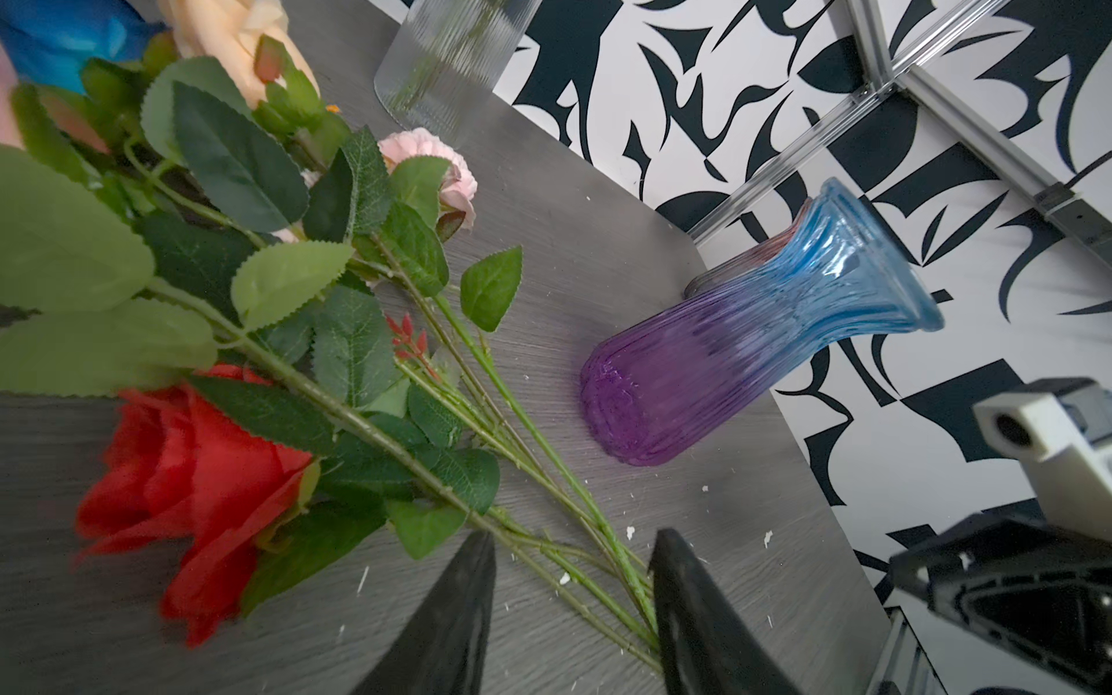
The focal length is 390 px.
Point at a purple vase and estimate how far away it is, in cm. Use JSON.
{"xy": [669, 377], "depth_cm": 27.7}
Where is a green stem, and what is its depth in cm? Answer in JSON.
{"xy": [631, 582], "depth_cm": 23.2}
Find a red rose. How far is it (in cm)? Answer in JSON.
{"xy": [202, 481], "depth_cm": 10.4}
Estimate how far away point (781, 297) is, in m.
0.24
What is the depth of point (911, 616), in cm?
59.4
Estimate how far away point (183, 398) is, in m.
0.11
